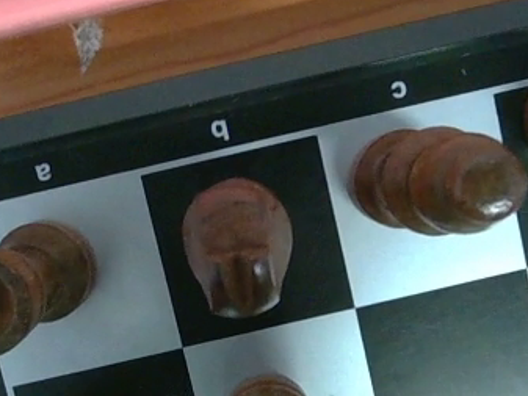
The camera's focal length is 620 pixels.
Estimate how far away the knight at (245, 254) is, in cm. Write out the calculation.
Physical span ~ 1.6 cm
Opposite edges: (213, 187), (270, 307)
Apparent span = sqrt((270 - 213)**2 + (307 - 187)**2) = 133 px
Depth = focal length * physical span / apparent span = 620 * 1.6 / 133 = 7.5 cm
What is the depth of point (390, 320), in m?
0.11
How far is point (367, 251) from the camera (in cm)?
10.8
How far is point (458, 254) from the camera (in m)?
0.11
